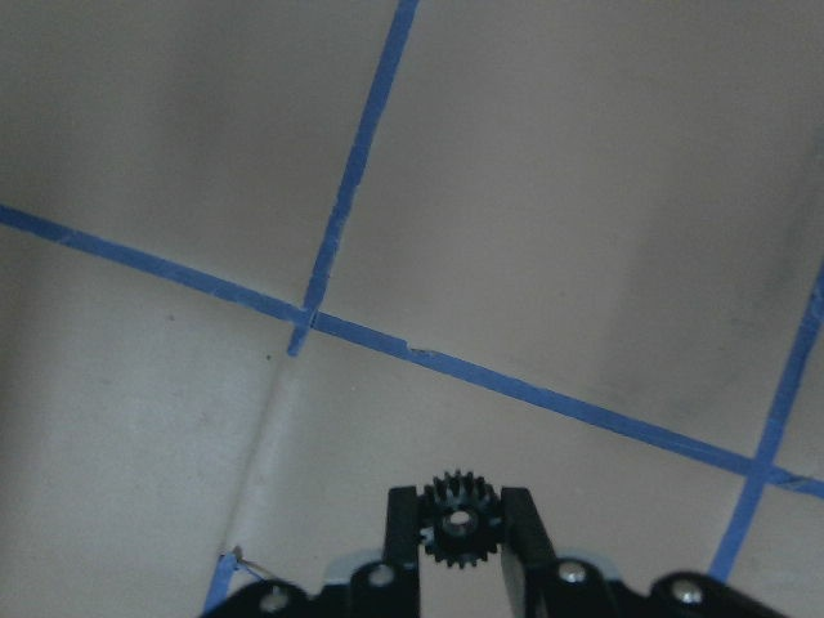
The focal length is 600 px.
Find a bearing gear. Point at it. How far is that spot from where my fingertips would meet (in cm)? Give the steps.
Where the fingertips would meet: at (458, 524), depth ≈ 16.0 cm
Bearing gear: at (461, 502), depth ≈ 14.4 cm
Forward = object depth - fingertip depth = 14.4 - 16.0 = -1.6 cm
Right of the fingertips ≈ -0.1 cm
Down from the fingertips ≈ -1.1 cm
Distance = sqrt(forward^2 + right^2 + down^2) = sqrt((-1.6)^2 + (-0.1)^2 + (-1.1)^2) = 1.9 cm
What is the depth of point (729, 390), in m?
0.305
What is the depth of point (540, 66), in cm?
30.3
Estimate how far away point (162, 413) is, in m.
0.328
